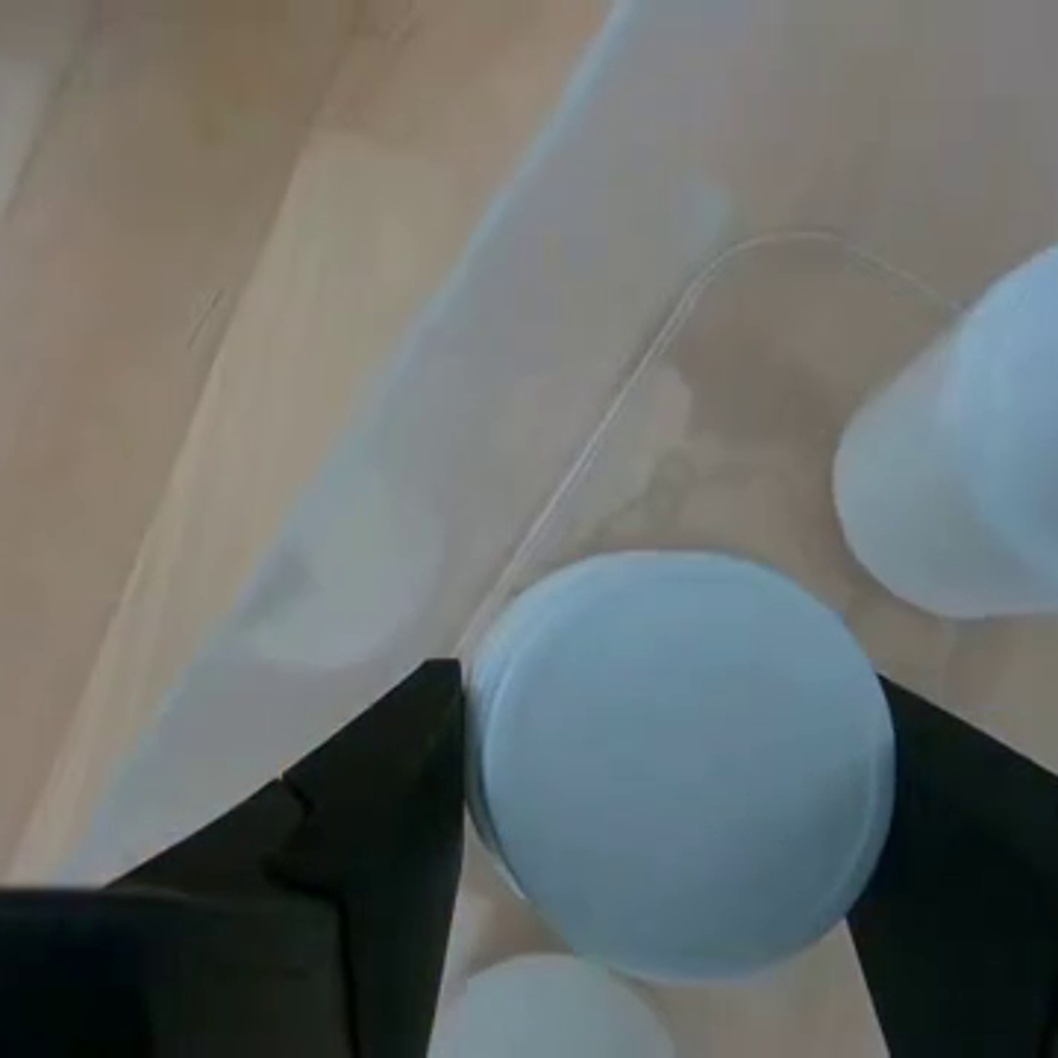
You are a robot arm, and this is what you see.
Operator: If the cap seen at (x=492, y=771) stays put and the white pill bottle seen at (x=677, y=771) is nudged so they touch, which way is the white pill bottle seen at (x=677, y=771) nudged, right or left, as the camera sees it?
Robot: Left
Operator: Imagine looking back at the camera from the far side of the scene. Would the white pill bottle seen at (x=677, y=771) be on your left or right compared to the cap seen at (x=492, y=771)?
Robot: Left
